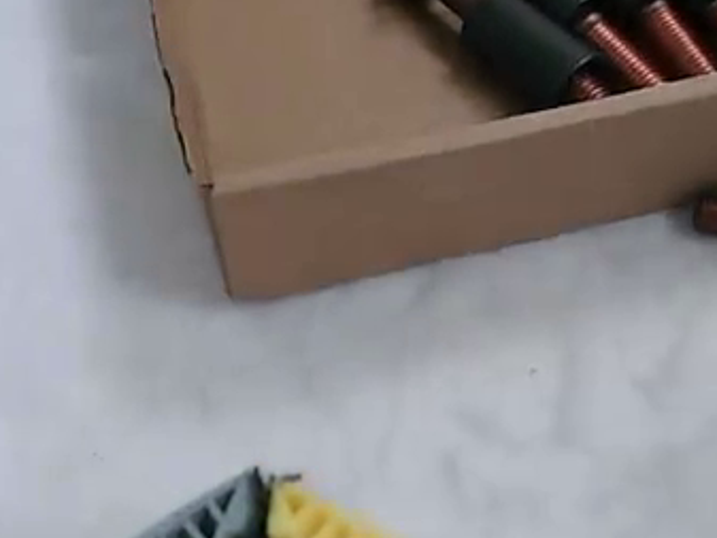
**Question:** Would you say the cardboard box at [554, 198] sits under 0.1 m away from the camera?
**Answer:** no

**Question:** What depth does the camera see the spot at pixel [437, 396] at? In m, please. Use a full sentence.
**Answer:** From the lens, the spot at pixel [437, 396] is about 0.205 m away.

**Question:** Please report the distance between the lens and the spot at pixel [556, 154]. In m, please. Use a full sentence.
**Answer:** The spot at pixel [556, 154] has a depth from the camera of 0.199 m.

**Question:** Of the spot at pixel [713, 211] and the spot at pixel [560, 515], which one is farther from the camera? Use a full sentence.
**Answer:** Ranking the spot at pixel [560, 515] and the spot at pixel [713, 211] by depth, the farther comes out as the spot at pixel [713, 211].

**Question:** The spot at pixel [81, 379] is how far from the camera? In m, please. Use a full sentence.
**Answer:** The spot at pixel [81, 379] is at a depth of 0.210 m.

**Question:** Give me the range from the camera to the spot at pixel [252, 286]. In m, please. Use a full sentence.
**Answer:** The z-distance from the camera to the spot at pixel [252, 286] is 0.211 m.

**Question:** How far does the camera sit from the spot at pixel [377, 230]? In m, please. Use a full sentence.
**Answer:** The depth of the spot at pixel [377, 230] is 0.204 m.

